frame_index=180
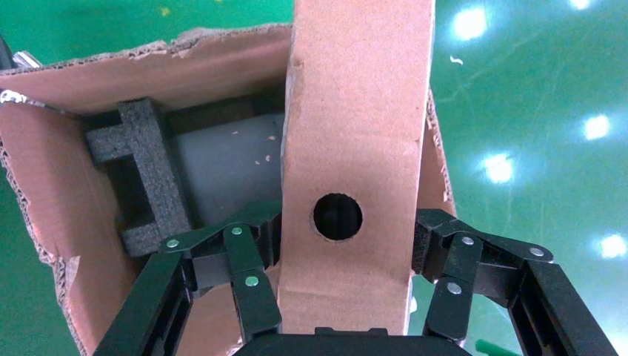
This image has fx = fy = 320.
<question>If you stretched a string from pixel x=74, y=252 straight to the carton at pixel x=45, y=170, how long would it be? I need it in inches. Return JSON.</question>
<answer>{"result_in": 3.4}</answer>
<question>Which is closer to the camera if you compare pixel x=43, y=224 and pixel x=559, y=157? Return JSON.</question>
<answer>{"result": "pixel x=43, y=224"}</answer>
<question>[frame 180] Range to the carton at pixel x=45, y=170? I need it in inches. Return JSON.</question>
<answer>{"result_in": 12.3}</answer>
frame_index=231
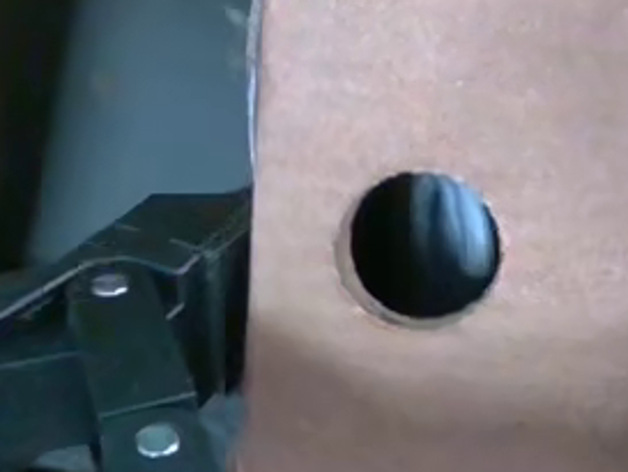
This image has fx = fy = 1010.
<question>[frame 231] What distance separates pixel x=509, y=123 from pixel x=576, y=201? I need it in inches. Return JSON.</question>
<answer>{"result_in": 0.5}</answer>
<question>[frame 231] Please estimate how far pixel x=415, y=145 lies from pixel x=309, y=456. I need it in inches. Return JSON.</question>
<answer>{"result_in": 1.6}</answer>
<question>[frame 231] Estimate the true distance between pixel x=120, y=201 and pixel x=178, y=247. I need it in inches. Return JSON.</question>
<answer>{"result_in": 12.7}</answer>
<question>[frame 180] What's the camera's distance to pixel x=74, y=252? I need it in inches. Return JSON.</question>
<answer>{"result_in": 12.7}</answer>
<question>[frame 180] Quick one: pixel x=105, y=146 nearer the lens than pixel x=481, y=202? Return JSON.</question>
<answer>{"result": true}</answer>
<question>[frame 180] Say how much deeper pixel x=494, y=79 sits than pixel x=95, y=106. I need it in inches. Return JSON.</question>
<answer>{"result_in": 9.5}</answer>
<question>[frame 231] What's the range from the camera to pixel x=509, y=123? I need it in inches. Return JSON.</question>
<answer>{"result_in": 4.5}</answer>
